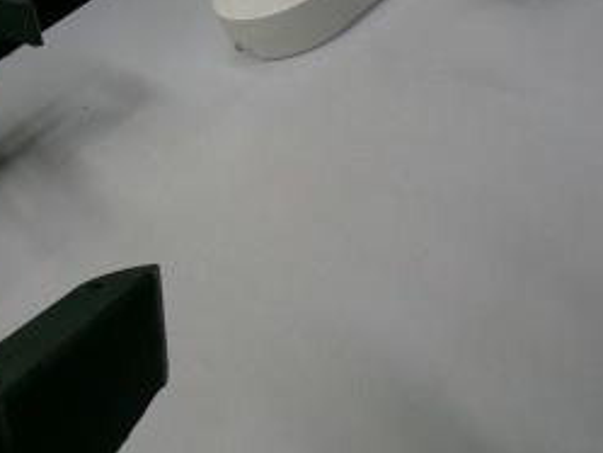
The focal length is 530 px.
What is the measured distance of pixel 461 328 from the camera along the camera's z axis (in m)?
0.175

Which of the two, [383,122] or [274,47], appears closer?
[383,122]

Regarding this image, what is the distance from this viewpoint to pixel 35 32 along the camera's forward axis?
0.315 meters

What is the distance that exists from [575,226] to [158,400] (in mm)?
170

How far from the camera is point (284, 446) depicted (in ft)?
0.575

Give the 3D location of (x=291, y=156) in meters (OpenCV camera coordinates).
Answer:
(-0.004, -0.035, 0.271)

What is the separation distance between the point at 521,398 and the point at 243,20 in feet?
0.869

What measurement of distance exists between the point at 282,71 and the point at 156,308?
258 mm

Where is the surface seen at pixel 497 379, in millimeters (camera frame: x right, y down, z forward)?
(62, 48, 159)

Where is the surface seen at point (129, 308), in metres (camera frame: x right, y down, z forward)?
(-0.026, 0.013, 0.085)

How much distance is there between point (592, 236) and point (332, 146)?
5.13 inches

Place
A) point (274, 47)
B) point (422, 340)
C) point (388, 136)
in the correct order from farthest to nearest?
point (274, 47), point (388, 136), point (422, 340)

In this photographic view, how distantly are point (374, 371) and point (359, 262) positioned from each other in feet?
0.157

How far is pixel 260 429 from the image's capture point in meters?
0.183

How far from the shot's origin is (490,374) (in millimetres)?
161

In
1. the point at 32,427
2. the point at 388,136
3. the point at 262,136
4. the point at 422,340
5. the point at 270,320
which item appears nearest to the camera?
the point at 32,427

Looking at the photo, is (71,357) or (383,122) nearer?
(71,357)

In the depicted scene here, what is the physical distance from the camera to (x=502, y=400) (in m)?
0.154

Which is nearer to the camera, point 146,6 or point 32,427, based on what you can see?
point 32,427

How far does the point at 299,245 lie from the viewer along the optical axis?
230 mm

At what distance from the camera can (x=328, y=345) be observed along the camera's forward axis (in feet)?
0.632

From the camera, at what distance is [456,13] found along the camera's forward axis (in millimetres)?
294

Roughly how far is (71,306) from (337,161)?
186mm
